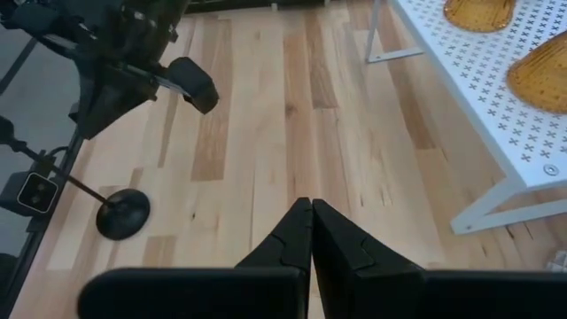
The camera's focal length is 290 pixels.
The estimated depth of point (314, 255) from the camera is 8.7 cm.
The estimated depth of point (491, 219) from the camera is 33.5 cm.
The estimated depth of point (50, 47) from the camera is 23.6 cm.
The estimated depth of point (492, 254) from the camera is 31.8 cm.
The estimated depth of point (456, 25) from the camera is 31.2 cm.
